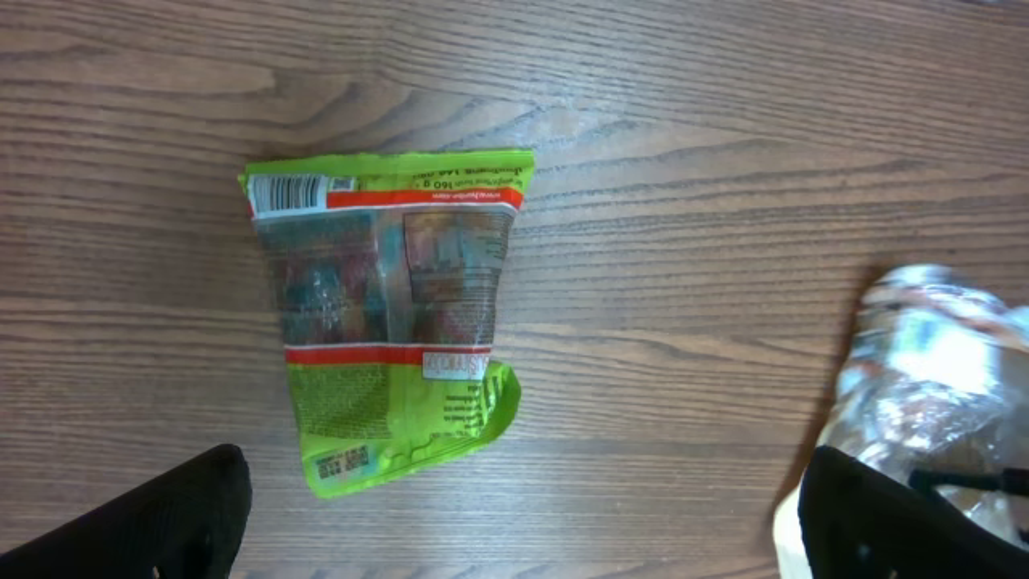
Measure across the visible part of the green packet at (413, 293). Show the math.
Physical span: about 15.3 cm
Edges: (383, 156), (450, 459)
Apparent span = sqrt((450 - 383)^2 + (459 - 156)^2) = 310 px
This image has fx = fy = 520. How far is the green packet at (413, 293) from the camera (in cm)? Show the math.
Distance = focal length * physical span / apparent span = 520 * 15.3 / 310 = 25.7 cm
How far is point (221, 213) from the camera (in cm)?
26.4
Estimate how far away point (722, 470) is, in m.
0.35
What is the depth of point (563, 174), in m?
0.29
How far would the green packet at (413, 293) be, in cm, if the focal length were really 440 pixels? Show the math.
Distance = focal length * physical span / apparent span = 440 * 15.3 / 310 = 21.7 cm
